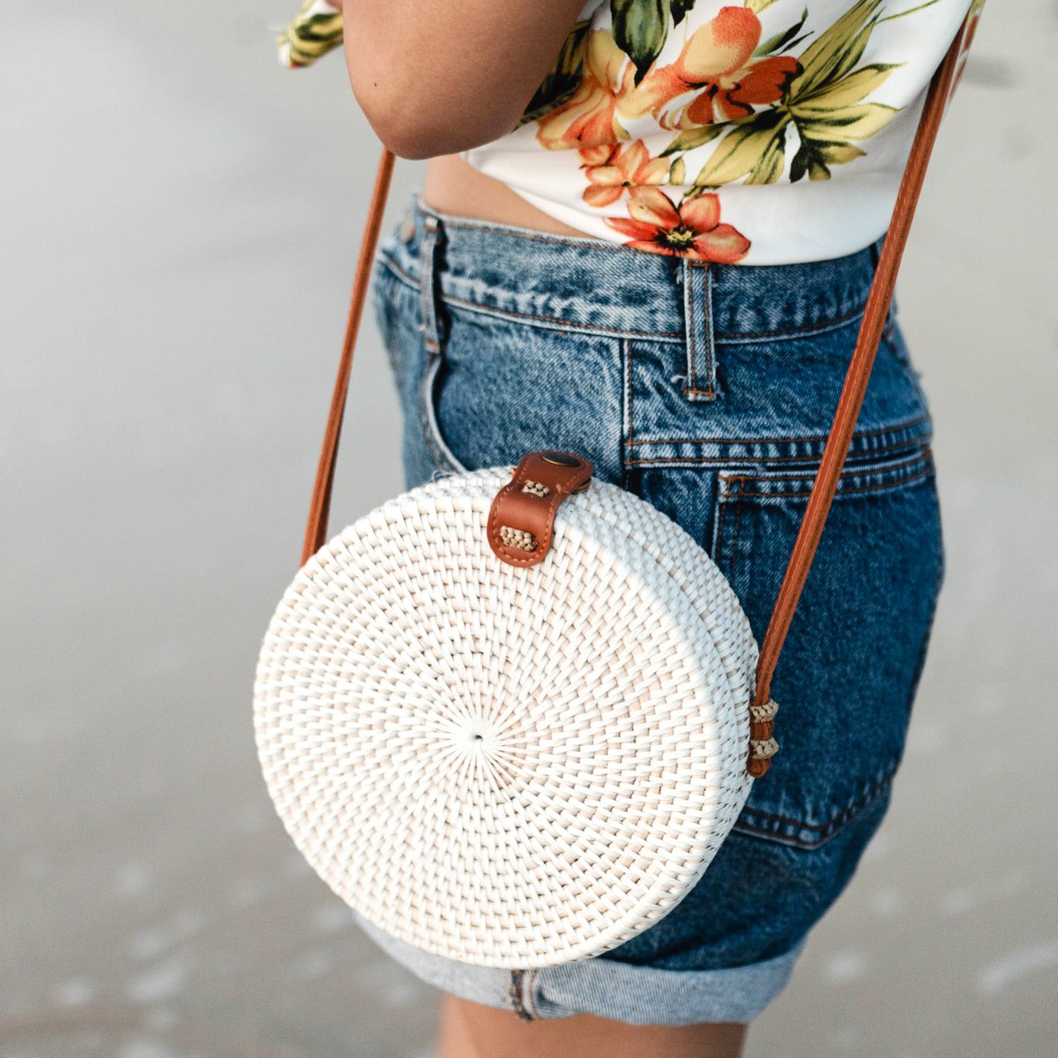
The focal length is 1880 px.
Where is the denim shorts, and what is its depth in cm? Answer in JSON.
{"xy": [737, 492], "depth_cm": 73.2}
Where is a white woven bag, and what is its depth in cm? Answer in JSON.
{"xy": [527, 688], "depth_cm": 73.3}
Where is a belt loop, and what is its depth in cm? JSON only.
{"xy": [430, 285], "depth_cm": 80.0}
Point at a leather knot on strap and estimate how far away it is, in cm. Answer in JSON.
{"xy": [533, 504], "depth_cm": 71.1}
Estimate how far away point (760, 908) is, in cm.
80.8
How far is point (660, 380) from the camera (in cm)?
73.1
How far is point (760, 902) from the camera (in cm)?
80.5
